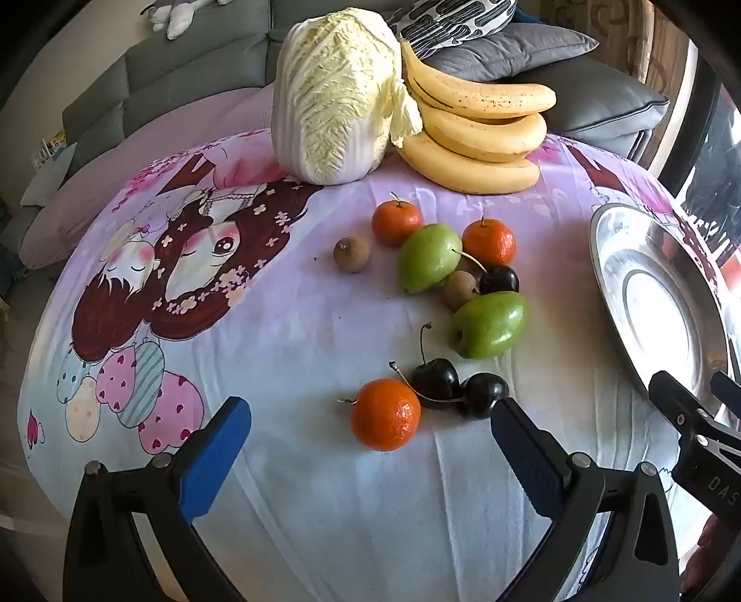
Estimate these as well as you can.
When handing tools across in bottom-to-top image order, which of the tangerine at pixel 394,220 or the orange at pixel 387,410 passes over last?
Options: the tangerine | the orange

the tangerine

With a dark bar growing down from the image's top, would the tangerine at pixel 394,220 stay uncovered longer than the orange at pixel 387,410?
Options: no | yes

no

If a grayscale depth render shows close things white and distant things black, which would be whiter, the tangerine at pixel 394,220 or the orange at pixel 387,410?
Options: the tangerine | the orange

the orange

